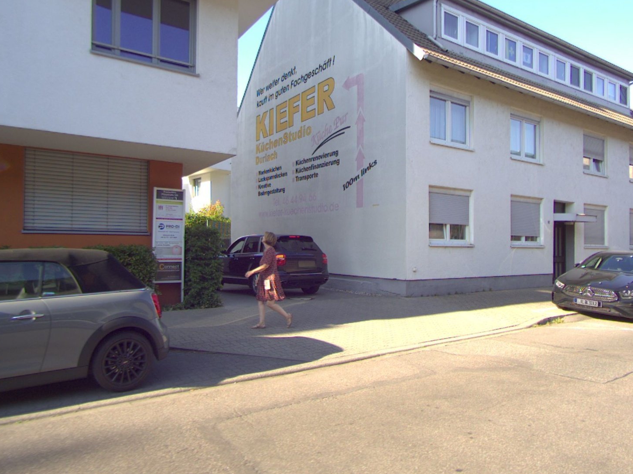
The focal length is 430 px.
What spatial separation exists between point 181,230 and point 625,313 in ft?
32.4

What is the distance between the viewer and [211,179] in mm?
30045

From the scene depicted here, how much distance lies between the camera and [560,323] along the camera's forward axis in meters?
8.53

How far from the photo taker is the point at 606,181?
18452mm

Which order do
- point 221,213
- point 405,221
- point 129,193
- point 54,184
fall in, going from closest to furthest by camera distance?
point 54,184 → point 129,193 → point 405,221 → point 221,213

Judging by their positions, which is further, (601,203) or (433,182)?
(601,203)

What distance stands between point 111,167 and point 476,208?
406 inches

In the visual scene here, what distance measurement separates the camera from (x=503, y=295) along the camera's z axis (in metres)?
11.7

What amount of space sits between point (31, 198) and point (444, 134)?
10673 mm

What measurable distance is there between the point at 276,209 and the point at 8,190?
10.3 metres

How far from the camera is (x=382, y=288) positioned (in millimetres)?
12083

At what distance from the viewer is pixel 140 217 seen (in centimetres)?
908

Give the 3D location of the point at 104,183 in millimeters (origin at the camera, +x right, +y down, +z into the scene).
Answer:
(-4409, -1066, 8640)

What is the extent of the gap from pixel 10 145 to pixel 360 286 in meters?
9.14

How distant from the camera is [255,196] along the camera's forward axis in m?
18.5

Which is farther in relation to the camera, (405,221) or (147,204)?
(405,221)

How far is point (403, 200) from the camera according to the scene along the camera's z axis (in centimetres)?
1164

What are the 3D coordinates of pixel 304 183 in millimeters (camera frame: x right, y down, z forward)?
(-452, -1852, 15403)

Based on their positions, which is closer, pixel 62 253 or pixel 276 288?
pixel 62 253

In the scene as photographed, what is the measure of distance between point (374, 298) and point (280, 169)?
8.21 metres

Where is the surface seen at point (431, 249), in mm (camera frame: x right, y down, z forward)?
(3188, 345, 12278)

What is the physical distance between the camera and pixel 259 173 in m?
18.2

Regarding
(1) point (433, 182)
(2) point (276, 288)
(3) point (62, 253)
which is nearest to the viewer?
(3) point (62, 253)
